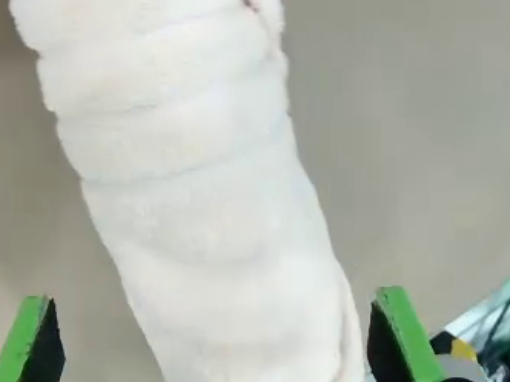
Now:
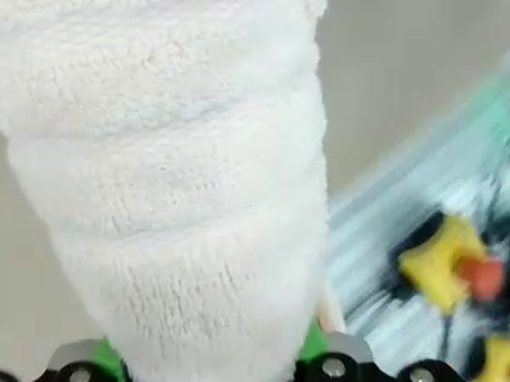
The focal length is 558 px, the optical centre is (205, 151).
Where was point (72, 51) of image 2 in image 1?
moved
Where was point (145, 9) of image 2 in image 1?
moved
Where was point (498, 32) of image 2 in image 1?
out of view
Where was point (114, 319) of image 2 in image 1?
moved
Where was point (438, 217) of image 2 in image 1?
[442, 339]
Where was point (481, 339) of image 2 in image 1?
out of view
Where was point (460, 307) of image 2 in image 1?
out of view
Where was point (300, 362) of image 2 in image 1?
on the gripper
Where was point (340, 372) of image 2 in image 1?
on the gripper
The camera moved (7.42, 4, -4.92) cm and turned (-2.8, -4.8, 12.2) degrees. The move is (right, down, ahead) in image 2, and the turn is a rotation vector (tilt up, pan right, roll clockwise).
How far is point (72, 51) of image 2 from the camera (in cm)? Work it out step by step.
Same point in image 1: it moved, so can't triangulate
Depth by eye ≈ 8.5 cm
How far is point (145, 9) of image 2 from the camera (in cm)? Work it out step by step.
Same point in image 1: it moved, so can't triangulate
Depth by eye ≈ 8.3 cm
